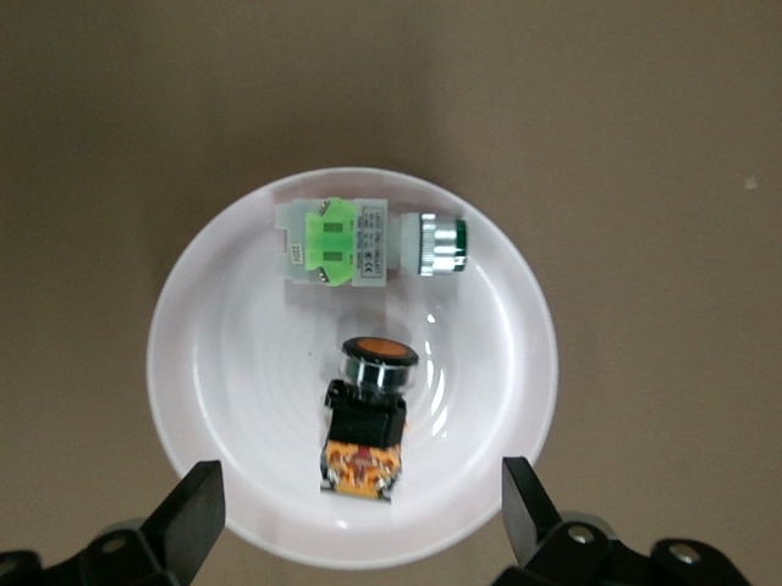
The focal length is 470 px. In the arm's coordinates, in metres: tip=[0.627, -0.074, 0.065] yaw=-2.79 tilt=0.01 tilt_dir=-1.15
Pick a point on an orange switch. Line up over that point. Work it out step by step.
Orange switch: pixel (370, 415)
Spot straight below the gripper: (368, 418)
Error right in the picture ≈ 0.001 m
Error up in the picture ≈ 0.002 m
Picture right, in the arm's axes = (cos(yaw), sin(yaw)) = (cos(-2.79), sin(-2.79)) = (-0.939, -0.344)
Picture up, in the arm's axes = (-sin(yaw), cos(yaw)) = (0.344, -0.939)
Move = error right * picture right + error up * picture up = 0.001 * (-0.939, -0.344) + 0.002 * (0.344, -0.939) = (0.000, -0.002) m
Goal = tip + move = (0.627, -0.074) + (0.000, -0.002) = (0.627, -0.076) m
Length of the move = sqrt(0.000^2 + (-0.002)^2) = 0.002 m
Lined up before moving (within 0.02 m)? 0.002 < 0.02, so yes
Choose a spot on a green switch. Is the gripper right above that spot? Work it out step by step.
Green switch: pixel (367, 244)
Spot straight below the gripper: (368, 418)
Error right in the picture ≈ 0.001 m
Error up in the picture ≈ 0.077 m
Picture right, in the arm's axes = (cos(yaw), sin(yaw)) = (cos(-2.79), sin(-2.79)) = (-0.939, -0.344)
Picture up, in the arm's axes = (-sin(yaw), cos(yaw)) = (0.344, -0.939)
Move = error right * picture right + error up * picture up = 0.001 * (-0.939, -0.344) + 0.077 * (0.344, -0.939) = (0.026, -0.073) m
Goal = tip + move = (0.627, -0.074) + (0.026, -0.073) = (0.653, -0.147) m
Length of the move = sqrt(0.026^2 + (-0.073)^2) = 0.077 m
Lined up (within 0.02 m)? 0.077 >= 0.02, so no
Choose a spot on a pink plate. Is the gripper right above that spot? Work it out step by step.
Pink plate: pixel (220, 366)
Spot straight below the gripper: (368, 418)
Error right in the picture ≈ -0.073 m
Error up in the picture ≈ 0.019 m
Picture right, in the arm's axes = (cos(yaw), sin(yaw)) = (cos(-2.79), sin(-2.79)) = (-0.939, -0.344)
Picture up, in the arm's axes = (-sin(yaw), cos(yaw)) = (0.344, -0.939)
Move = error right * picture right + error up * picture up = -0.073 * (-0.939, -0.344) + 0.019 * (0.344, -0.939) = (0.075, 0.007) m
Goal = tip + move = (0.627, -0.074) + (0.075, 0.007) = (0.702, -0.067) m
Length of the move = sqrt(0.075^2 + 0.007^2) = 0.075 m
Lined up (within 0.02 m)? 0.075 >= 0.02, so no
